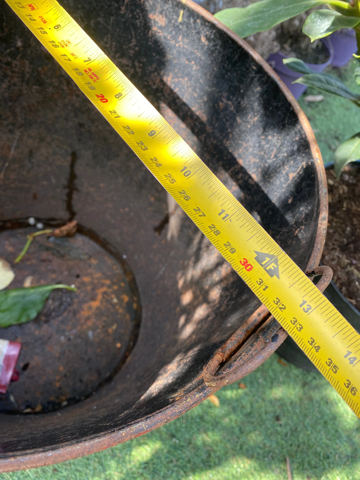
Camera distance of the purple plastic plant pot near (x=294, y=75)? From where the picture was taken, the purple plastic plant pot near (x=294, y=75) is about 366 mm away.
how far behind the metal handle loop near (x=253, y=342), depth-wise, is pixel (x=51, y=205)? The additional distance from the camera to pixel (x=51, y=205), beyond the metal handle loop near (x=253, y=342), is 156 mm.
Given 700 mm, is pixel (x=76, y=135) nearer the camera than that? Yes.
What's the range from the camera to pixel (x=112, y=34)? Relative to the camera, pixel (x=112, y=34) sits at a depth of 257 mm.
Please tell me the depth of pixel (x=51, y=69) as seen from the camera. Measured from the camera, pixel (x=51, y=69) is 272 mm away.
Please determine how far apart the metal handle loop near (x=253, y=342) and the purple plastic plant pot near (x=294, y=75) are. A string stretched from the metal handle loop near (x=253, y=342) to the purple plastic plant pot near (x=294, y=75) would measure 282 mm.
